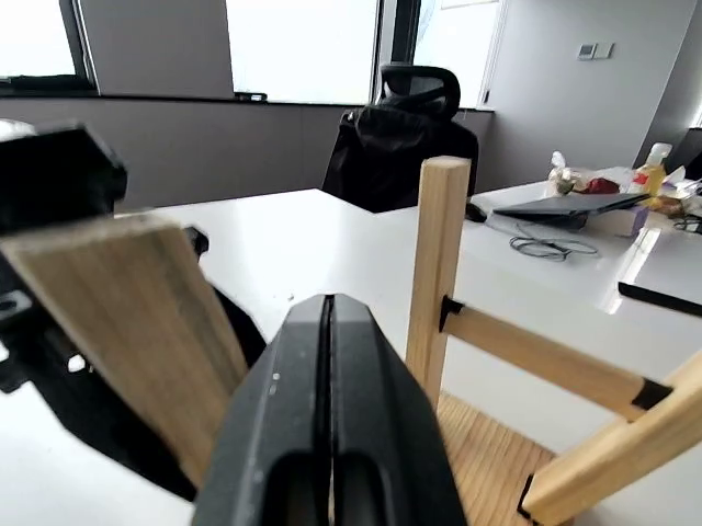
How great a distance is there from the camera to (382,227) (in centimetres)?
72.7

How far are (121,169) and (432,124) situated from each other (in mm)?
920

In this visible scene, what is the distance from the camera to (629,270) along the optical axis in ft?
2.006

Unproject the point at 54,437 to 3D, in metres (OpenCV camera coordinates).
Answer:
(-0.233, 0.126, 0.269)

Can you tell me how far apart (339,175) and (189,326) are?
42.62 inches

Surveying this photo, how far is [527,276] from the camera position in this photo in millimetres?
566

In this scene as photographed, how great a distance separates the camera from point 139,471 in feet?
0.331

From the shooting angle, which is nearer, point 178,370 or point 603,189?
point 178,370

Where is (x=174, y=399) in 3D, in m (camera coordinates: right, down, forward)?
(-0.048, 0.034, 0.097)

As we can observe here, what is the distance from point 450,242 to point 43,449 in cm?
34.3

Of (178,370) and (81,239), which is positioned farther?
(178,370)

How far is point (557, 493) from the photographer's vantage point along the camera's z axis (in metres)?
0.200

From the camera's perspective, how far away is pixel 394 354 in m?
0.077

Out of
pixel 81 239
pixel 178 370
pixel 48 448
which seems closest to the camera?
pixel 81 239

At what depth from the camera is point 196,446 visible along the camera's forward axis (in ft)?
0.351

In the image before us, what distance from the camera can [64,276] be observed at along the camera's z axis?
0.240ft

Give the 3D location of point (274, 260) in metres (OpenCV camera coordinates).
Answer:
(-0.111, -0.039, 0.562)

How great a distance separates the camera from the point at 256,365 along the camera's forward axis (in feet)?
0.252

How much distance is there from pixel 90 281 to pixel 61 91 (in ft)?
4.475

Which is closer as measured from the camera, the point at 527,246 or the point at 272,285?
the point at 272,285

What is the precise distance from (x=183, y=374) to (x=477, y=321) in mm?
171

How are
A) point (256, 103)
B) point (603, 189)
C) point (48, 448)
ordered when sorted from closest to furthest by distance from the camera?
point (48, 448)
point (603, 189)
point (256, 103)

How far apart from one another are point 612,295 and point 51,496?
2.346 ft
